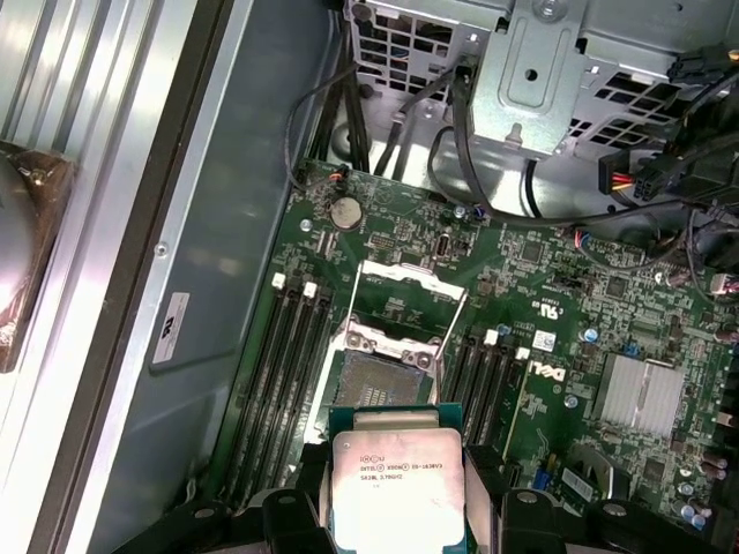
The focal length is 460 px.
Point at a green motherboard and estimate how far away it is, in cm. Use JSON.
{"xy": [543, 326], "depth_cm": 29.3}
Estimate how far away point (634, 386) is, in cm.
27.6
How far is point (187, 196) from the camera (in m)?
0.15
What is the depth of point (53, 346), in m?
0.33
